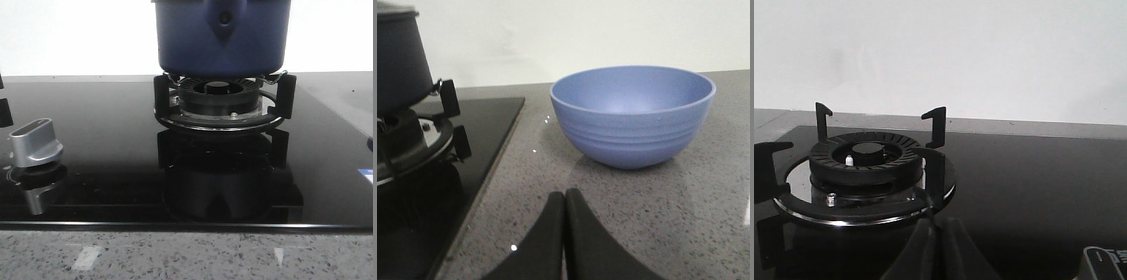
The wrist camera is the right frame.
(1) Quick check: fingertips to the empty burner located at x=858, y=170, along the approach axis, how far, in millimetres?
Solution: Around 173mm to go.
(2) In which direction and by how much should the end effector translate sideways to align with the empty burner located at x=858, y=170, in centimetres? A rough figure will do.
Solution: Around 7cm left.
